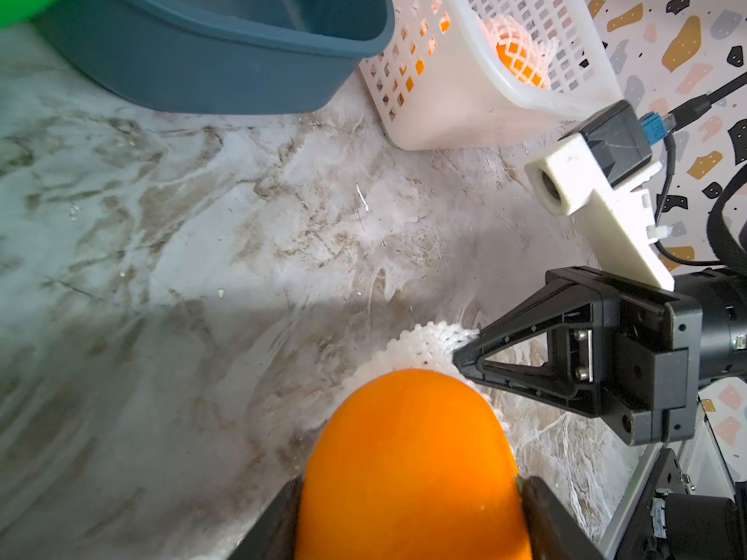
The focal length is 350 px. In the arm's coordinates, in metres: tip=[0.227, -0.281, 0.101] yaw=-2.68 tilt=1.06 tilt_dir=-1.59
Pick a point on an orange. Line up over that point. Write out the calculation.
Orange: at (412, 445)
Spot straight below the gripper: (410, 497)
Error right in the image ≈ -0.011 m
Error up in the image ≈ 0.012 m
Image right, in the arm's axes = (cos(yaw), sin(yaw)) = (cos(-2.68), sin(-2.68)) = (-0.895, -0.445)
Image up, in the arm's axes = (-sin(yaw), cos(yaw)) = (0.445, -0.895)
Move = error right × image right + error up × image up = -0.011 × (-0.895, -0.445) + 0.012 × (0.445, -0.895) = (0.015, -0.006) m
New position = tip + move = (0.227, -0.281) + (0.015, -0.006) = (0.242, -0.287) m
Length of the move = √(0.015² + (-0.006)²) = 0.016 m
Lined up already (within 0.02 m)? 0.016 < 0.02, so yes
